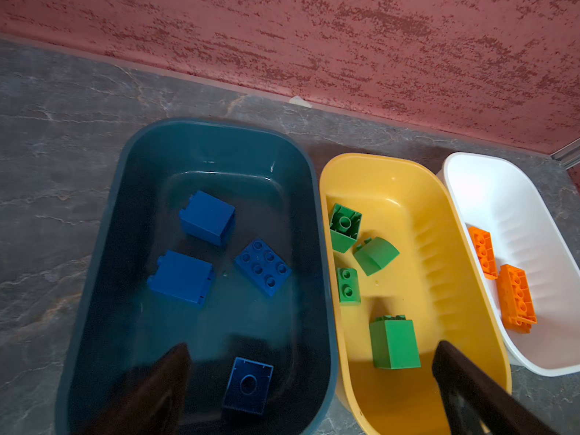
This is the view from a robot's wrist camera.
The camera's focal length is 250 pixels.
Comparing the white container @ 499,203 and the blue brick @ 259,261, the object at the smaller distance from the gripper's fingertips is the blue brick.
Out of the blue lego @ 249,381 and the dark teal container @ 246,165, the one positioned closer to the gripper's fingertips is the blue lego.
